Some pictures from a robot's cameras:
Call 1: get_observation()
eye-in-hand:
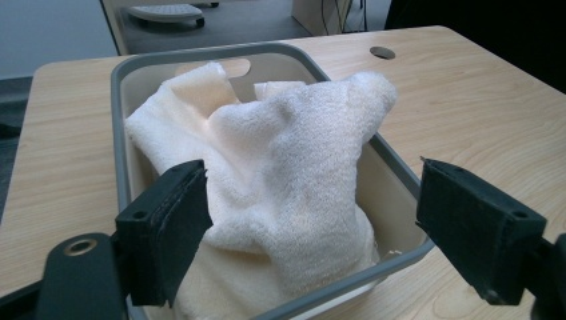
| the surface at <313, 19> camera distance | 1.85 meters. |
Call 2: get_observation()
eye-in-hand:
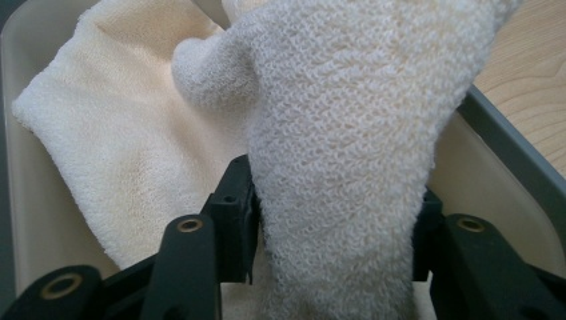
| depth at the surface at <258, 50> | 0.08 meters. |
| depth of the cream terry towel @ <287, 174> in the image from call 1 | 0.17 meters. |
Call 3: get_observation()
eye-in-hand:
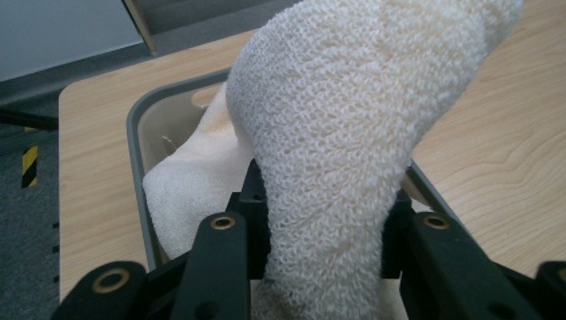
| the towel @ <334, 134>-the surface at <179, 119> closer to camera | The towel @ <334, 134>. |
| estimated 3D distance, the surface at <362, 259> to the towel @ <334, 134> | 0.03 meters. |
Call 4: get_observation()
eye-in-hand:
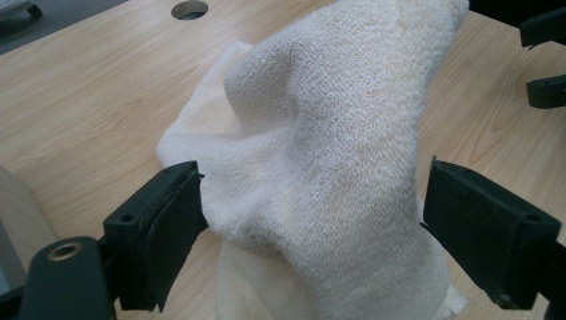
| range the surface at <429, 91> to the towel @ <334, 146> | 0.25 meters. |
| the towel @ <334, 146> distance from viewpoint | 0.09 meters. |
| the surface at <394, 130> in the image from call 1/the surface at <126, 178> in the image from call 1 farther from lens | The surface at <394, 130> in the image from call 1. |
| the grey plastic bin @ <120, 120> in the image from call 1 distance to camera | 0.22 meters. |
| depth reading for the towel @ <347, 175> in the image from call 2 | 0.07 meters. |
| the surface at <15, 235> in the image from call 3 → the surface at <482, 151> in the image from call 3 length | 1.30 meters. |
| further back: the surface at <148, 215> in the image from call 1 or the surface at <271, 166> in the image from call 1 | The surface at <271, 166> in the image from call 1. |
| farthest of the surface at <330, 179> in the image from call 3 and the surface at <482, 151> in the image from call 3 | The surface at <482, 151> in the image from call 3. |
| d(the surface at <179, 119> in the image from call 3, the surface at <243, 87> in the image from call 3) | 0.22 meters. |
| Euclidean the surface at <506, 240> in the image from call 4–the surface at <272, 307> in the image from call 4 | 0.15 meters. |
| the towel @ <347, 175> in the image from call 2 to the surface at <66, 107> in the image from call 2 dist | 0.14 meters. |
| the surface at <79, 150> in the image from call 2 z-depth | 0.13 meters. |
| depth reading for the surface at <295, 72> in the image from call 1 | 0.33 meters. |
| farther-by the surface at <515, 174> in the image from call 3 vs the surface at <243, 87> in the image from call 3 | 0.21 meters. |
